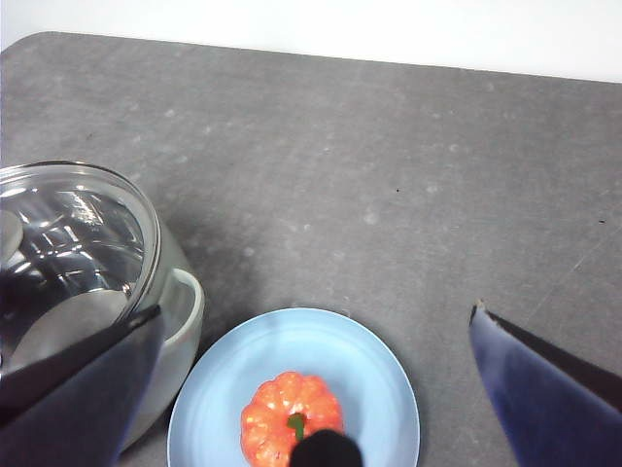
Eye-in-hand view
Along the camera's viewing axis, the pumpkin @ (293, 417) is 0.315 meters out.
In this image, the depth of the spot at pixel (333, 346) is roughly 0.406 meters.
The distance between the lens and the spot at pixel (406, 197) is 0.529 meters.
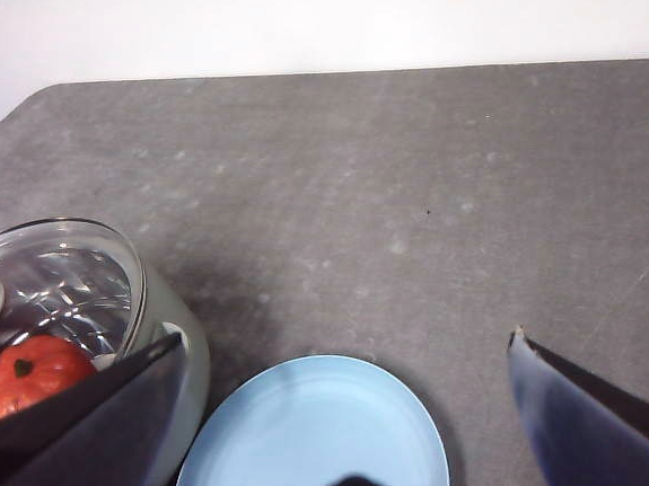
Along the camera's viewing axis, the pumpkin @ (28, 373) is 0.377 meters out.
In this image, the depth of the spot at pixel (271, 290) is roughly 0.520 meters.
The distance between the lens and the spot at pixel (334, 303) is 0.490 meters.
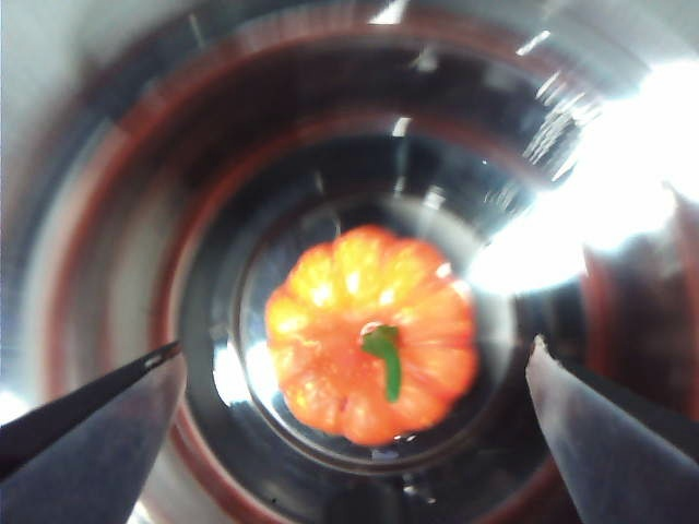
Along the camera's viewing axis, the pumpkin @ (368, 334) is 0.160 meters out.
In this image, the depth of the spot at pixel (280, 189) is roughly 0.232 meters.
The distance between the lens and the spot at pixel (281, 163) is 0.227 meters.
